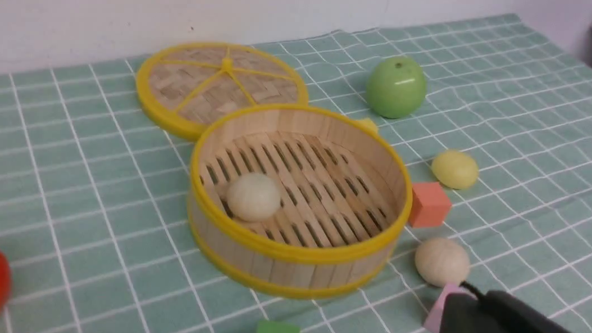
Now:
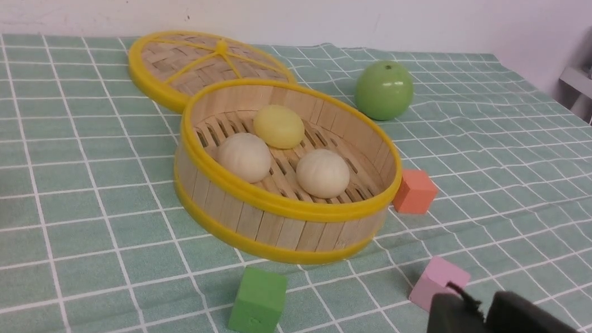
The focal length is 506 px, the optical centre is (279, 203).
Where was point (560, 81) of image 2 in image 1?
[591, 30]
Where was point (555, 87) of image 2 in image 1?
[585, 39]
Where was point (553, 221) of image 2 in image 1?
[574, 217]
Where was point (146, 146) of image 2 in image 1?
[160, 185]
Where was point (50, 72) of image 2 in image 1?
[62, 112]
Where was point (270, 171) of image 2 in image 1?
[281, 204]
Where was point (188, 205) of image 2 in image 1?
[203, 248]
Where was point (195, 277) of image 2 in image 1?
[213, 325]
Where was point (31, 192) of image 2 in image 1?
[53, 252]
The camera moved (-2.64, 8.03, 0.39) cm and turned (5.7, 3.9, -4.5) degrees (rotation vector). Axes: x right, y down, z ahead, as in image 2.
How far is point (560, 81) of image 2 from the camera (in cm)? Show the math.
In image 1: (591, 30)
Lens distortion: small
Corrected for the turn = (591, 30) rotated by (-5.7, -3.9, 4.5) degrees = (548, 112)
Disparity in y = 112 − 81 = 31 px
Pixels from centre = 112 − 203 = -91 px
Depth = (focal length × move down − pixels from centre × move ahead) ÷ disparity = (506 × 8.03 − (-91) × 0.39) ÷ 31 = (4063.18 − (-35.49)) ÷ 31 = 4098.67 ÷ 31 = 132.2 cm
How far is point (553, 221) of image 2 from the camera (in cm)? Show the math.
In image 1: (574, 217)
Lens distortion: small
Corrected for the turn = (574, 217) rotated by (-5.7, -3.9, 4.5) degrees = (528, 287)
Disparity in y = 287 − 221 = 66 px
Pixels from centre = 287 − 203 = 84 px
Depth = (focal length × move down − pixels from centre × move ahead) ÷ disparity = (506 × 8.03 − 84 × 0.39) ÷ 66 = (4063.18 − 32.76) ÷ 66 = 4030.42 ÷ 66 = 61.1 cm
